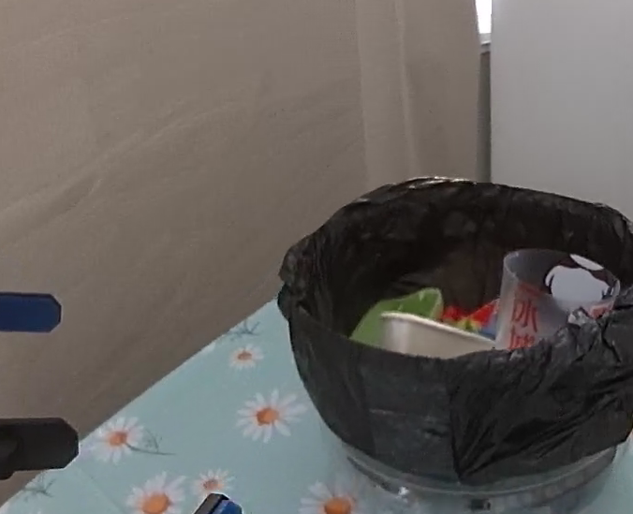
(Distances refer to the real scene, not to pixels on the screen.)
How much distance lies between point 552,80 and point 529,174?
259mm

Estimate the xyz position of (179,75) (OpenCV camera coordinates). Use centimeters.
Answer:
(-20.2, -25.6, 77.4)

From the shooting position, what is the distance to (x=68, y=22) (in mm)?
635

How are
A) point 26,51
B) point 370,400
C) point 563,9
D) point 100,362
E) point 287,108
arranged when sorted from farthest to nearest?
point 563,9
point 287,108
point 100,362
point 26,51
point 370,400

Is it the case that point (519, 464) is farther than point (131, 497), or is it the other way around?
point (131, 497)

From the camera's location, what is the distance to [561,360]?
23.3cm

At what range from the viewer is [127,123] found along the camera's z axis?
2.416 ft

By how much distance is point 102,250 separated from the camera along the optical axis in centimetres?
75.1

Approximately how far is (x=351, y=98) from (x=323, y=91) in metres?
0.074

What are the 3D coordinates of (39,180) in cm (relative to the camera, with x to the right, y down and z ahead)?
(-35.1, -10.4, 66.2)

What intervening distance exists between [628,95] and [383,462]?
1133 mm

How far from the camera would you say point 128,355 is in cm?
81.2

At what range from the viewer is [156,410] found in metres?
0.561

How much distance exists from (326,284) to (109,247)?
456 millimetres

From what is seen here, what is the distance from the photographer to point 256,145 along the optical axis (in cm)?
90.4

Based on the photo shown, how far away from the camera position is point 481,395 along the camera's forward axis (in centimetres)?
25.1

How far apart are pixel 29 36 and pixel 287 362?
501 millimetres

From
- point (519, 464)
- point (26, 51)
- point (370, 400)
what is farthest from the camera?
point (26, 51)

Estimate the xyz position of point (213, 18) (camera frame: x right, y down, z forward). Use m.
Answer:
(-0.164, -0.345, 0.783)

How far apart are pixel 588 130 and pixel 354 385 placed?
115.8 cm

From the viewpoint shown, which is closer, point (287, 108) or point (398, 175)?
point (287, 108)

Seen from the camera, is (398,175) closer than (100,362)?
No

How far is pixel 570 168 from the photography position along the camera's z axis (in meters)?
1.290
